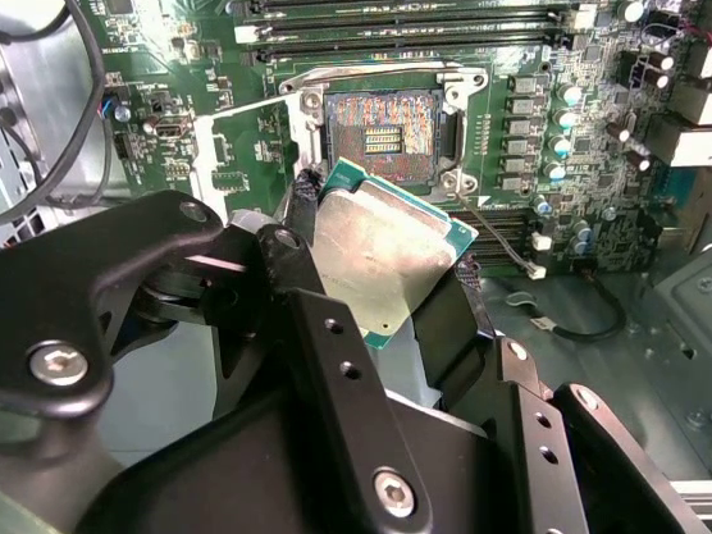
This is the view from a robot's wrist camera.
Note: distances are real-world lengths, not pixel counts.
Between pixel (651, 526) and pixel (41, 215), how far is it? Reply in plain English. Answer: The distance of pixel (41, 215) from pixel (651, 526) is about 32.9 cm.
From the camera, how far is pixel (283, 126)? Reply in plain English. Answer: As far as I can tell, pixel (283, 126) is 26.4 cm from the camera.
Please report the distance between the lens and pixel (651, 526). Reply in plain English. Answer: Pixel (651, 526) is at a depth of 8.7 cm.
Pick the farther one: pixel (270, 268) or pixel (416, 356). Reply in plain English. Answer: Comparing pixel (416, 356) and pixel (270, 268), the more distant object is pixel (416, 356).
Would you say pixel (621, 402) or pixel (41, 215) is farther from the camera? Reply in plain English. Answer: Measured from the camera, the farther of pixel (621, 402) and pixel (41, 215) is pixel (41, 215).
